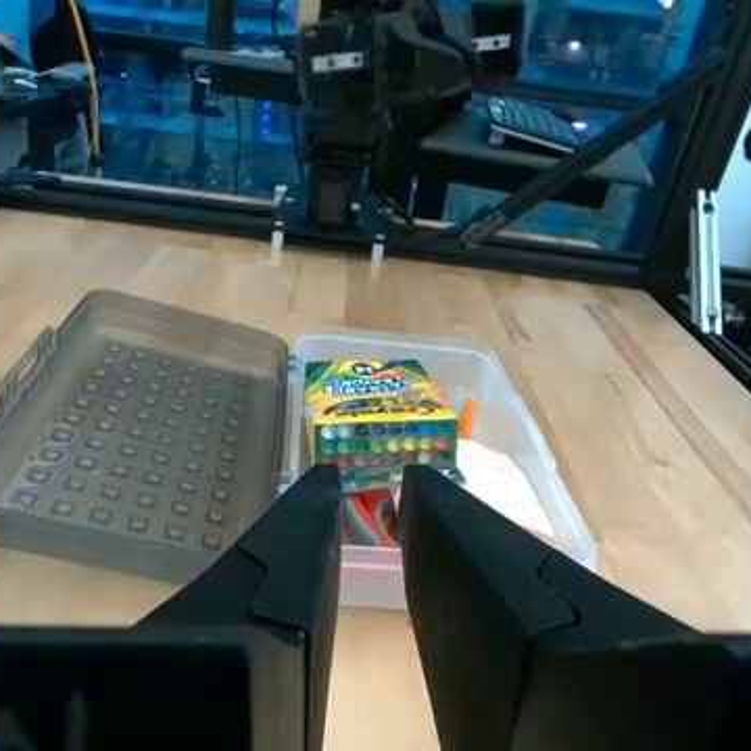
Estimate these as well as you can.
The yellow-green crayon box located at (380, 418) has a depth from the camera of 33 cm.
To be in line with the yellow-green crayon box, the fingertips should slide 2 cm right.
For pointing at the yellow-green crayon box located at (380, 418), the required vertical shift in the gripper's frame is down.
